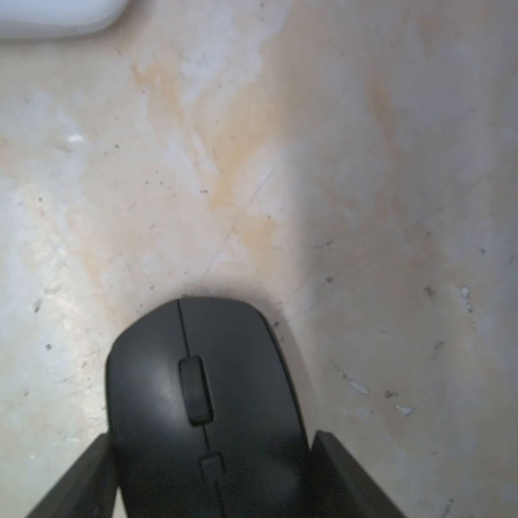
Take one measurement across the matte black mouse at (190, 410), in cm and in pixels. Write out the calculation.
Actual size ~ 5.3 cm
Edge pixels: (108, 415), (298, 404)
Size in pixels = sqrt((298 - 108)**2 + (415 - 404)**2) = 190 px
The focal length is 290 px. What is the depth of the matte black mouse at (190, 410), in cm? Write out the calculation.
Distance = focal length * actual size / size in pixels = 290 * 5.3 / 190 = 8.1 cm
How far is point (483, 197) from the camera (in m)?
0.100
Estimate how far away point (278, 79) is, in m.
0.090
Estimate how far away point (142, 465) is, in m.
0.078
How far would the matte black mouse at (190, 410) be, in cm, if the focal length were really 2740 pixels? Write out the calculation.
Distance = focal length * actual size / size in pixels = 2740 * 5.3 / 190 = 76.4 cm
